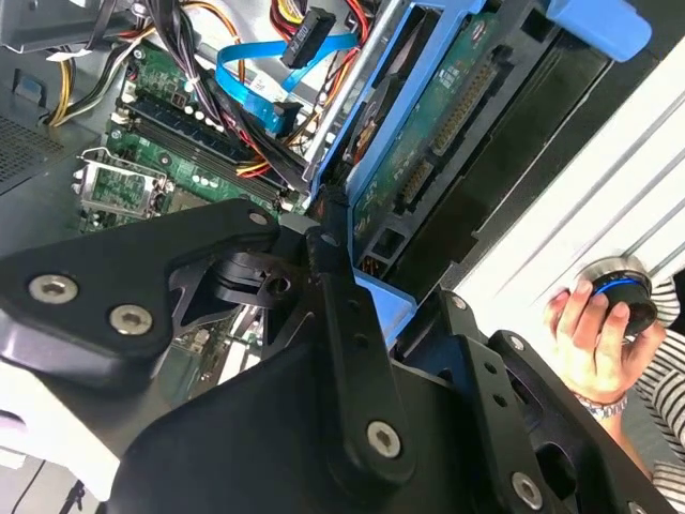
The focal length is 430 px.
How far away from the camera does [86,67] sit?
33.7 centimetres

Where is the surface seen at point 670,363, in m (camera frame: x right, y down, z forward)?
(0.518, 0.170, 0.658)

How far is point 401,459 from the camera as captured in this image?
0.198 feet

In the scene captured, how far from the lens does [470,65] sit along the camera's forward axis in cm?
10.5

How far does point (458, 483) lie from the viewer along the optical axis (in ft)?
0.23

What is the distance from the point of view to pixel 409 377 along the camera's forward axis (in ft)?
0.29

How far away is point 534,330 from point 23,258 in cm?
49.6

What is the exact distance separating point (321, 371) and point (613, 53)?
0.09 metres

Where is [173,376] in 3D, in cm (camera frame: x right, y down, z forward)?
(-16.1, 11.8, 41.0)

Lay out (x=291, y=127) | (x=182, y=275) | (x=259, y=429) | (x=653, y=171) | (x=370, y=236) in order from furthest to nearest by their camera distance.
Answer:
(x=653, y=171) → (x=291, y=127) → (x=370, y=236) → (x=182, y=275) → (x=259, y=429)

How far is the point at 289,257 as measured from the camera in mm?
116

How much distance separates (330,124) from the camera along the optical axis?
0.22 m

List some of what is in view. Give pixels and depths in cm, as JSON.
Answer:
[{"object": "round black-and-blue knob", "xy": [622, 291], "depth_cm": 39.8}]

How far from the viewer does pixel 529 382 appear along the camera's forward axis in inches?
4.21

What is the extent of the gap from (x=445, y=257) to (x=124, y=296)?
89mm

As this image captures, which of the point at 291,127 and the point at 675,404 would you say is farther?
the point at 675,404

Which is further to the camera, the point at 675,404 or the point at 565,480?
the point at 675,404
